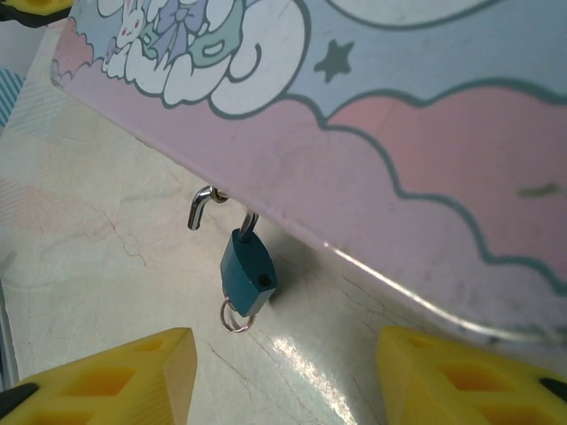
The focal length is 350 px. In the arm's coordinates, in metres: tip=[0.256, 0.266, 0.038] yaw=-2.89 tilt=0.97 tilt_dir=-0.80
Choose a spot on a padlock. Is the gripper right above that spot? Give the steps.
Padlock: at (247, 270)
Where the gripper would land: (336, 342)
Gap right in the image ~ -0.021 m
Gap up in the image ~ 0.024 m
Image right, in the arm's axes = (cos(yaw), sin(yaw)) = (cos(-2.89), sin(-2.89)) = (-0.969, -0.249)
Image up, in the arm's axes = (-sin(yaw), cos(yaw)) = (0.249, -0.969)
Move = gap right * image right + gap up * image up = -0.021 * (-0.969, -0.249) + 0.024 * (0.249, -0.969) = (0.026, -0.018) m
Target = tip + move = (0.256, 0.266) + (0.026, -0.018) = (0.282, 0.248) m
Distance to move = sqrt(0.026**2 + (-0.018)**2) = 0.032 m
Lined up (within 0.02 m)? 0.032 >= 0.02, so no
